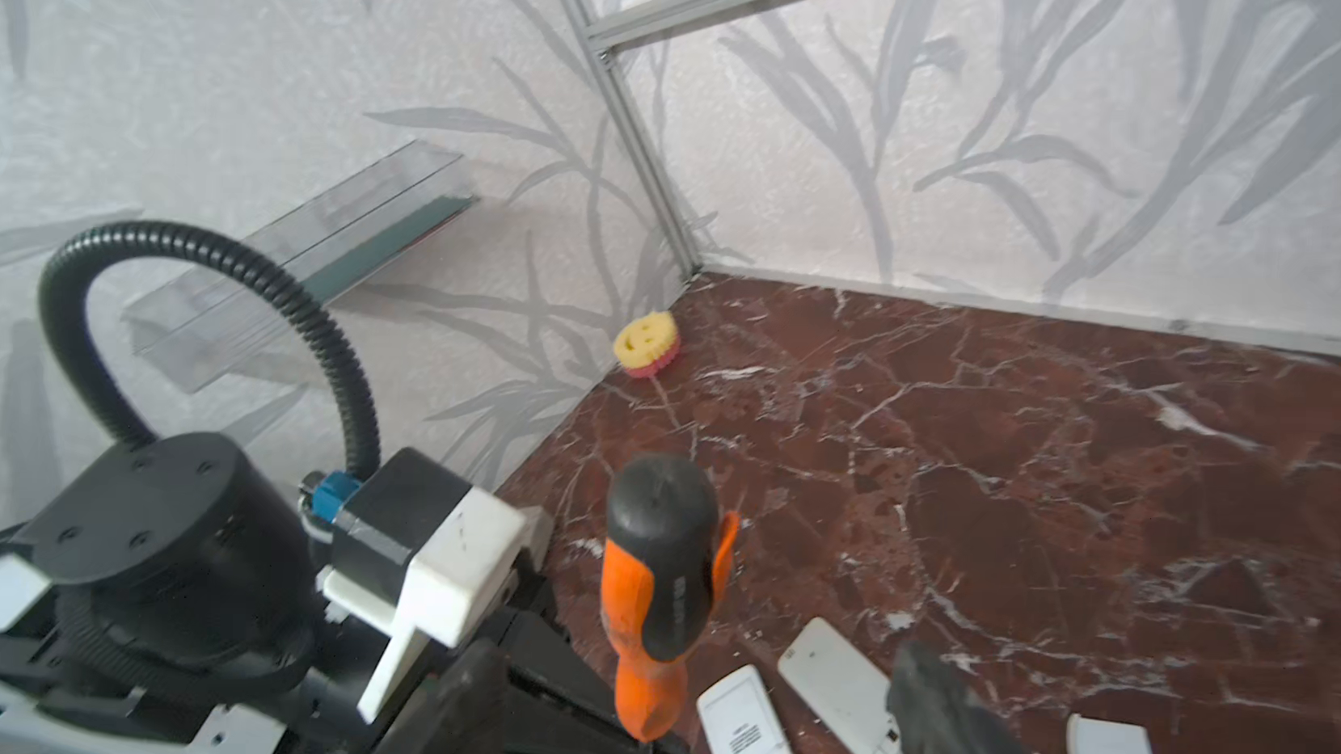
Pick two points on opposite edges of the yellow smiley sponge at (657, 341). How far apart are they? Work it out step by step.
Actual size ≈ 9.7 cm
Opposite edges: (619, 360), (678, 331)
Apparent size = √((678 − 619)² + (360 − 331)²) = 66 px
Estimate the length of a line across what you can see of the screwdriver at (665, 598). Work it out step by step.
Actual size ≈ 2.8 cm
Opposite edges: (600, 593), (716, 602)
Apparent size = √((716 − 600)² + (602 − 593)²) = 116 px
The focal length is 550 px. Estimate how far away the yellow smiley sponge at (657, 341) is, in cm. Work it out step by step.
Distance = focal length × actual size / apparent size = 550 × 9.7 / 66 = 80.8 cm
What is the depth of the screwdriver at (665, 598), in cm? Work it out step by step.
Distance = focal length × actual size / apparent size = 550 × 2.8 / 116 = 13.3 cm
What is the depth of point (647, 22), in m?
0.725
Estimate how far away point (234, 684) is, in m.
0.207
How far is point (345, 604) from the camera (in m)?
0.162
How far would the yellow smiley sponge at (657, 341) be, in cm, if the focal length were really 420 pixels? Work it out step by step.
Distance = focal length × actual size / apparent size = 420 × 9.7 / 66 = 61.7 cm
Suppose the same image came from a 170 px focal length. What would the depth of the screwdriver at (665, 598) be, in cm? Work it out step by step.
Distance = focal length × actual size / apparent size = 170 × 2.8 / 116 = 4.1 cm
